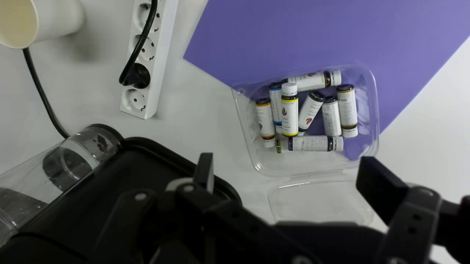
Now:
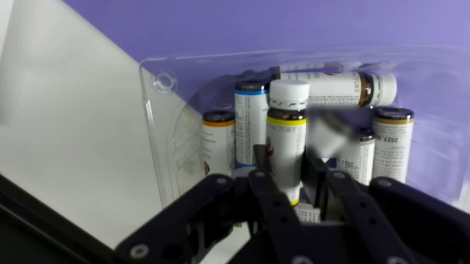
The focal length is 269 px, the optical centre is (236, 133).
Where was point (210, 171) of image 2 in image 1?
[262, 127]
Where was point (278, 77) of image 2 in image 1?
[286, 81]
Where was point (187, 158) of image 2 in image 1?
[250, 124]
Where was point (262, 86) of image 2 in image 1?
[280, 86]
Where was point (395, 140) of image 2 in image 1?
[345, 100]
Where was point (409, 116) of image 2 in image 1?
[351, 88]
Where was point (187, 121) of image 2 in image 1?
[250, 106]
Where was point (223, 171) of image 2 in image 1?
[268, 126]
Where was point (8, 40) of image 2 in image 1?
[164, 81]
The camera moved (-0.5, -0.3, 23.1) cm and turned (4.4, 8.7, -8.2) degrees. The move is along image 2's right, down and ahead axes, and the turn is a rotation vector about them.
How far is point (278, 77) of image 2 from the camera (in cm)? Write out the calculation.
Match in image 1: (286, 81)
Lens distortion: small
With the camera's turn undone = (286, 81) rotated by (-4.4, -8.7, 8.2) degrees = (250, 107)
Disparity in y = 107 - 77 = 30 px
Pixels from centre = 107 - 133 = -26 px
Depth = (focal length × move down - pixels from centre × move ahead) / disparity = (269 × (-0.3) - (-26) × 23.1) / 30 = (-80.7 - (-600.6)) / 30 = 519.9 / 30 = 17.3 cm
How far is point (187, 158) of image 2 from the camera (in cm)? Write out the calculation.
Match in image 1: (250, 124)
Lens distortion: small
With the camera's turn undone = (250, 124) rotated by (-4.4, -8.7, 8.2) degrees = (209, 144)
Disparity in x = 209 - 187 = 22 px
Pixels from centre = 209 - 236 = -27 px
Depth = (focal length × move right - pixels from centre × move ahead) / disparity = (269 × (-0.5) - (-27) × 23.1) / 22 = (-134.5 - (-623.7)) / 22 = 489.2 / 22 = 22.2 cm
